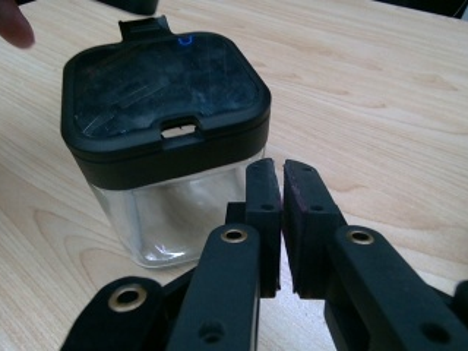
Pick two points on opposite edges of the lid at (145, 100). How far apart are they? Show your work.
Physical size ≈ 7.2 cm
Edge pixels: (62, 120), (257, 74)
Size in pixels = √((257 − 62)² + (120 − 74)²) = 200 px
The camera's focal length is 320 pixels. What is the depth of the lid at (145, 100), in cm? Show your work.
Depth = focal length × physical size ÷ size in pixels = 320 × 7.2 ÷ 200 = 11.5 cm
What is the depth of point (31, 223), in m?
0.18
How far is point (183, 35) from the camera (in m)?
0.15
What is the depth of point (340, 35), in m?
0.35
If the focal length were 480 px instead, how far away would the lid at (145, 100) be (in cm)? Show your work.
Depth = focal length × physical size ÷ size in pixels = 480 × 7.2 ÷ 200 = 17.3 cm
